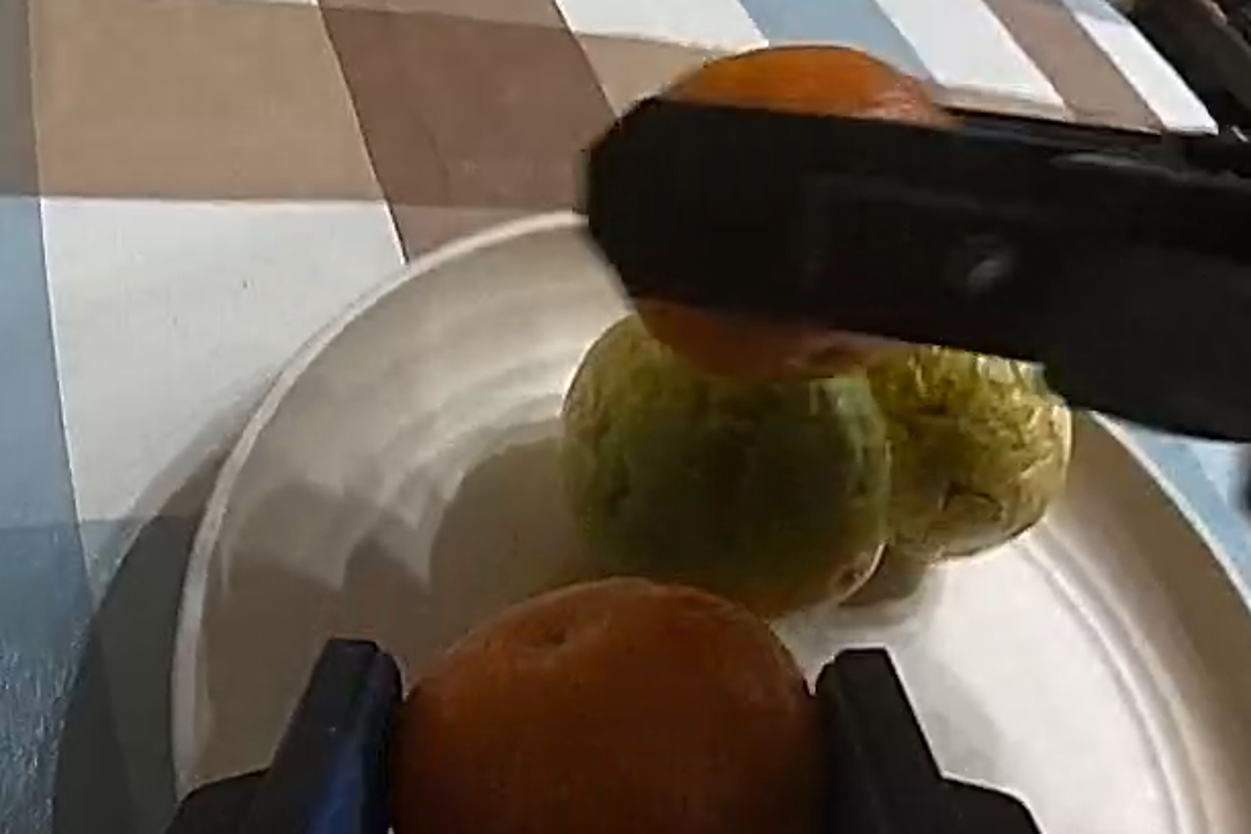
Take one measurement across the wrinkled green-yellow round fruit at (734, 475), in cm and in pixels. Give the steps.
Actual span ~ 5.3 cm
Endpoints: (563, 430), (885, 516)
Span in the image = sqrt((885 - 563)**2 + (516 - 430)**2) = 333 px
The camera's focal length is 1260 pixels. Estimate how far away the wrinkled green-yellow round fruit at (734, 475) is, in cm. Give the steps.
Distance = focal length * actual span / span in the image = 1260 * 5.3 / 333 = 20.1 cm
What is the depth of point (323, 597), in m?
0.190
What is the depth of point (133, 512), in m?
0.197
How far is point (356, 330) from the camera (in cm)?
20.2
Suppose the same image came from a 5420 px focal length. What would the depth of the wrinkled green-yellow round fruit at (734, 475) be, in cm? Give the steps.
Distance = focal length * actual span / span in the image = 5420 * 5.3 / 333 = 86.3 cm
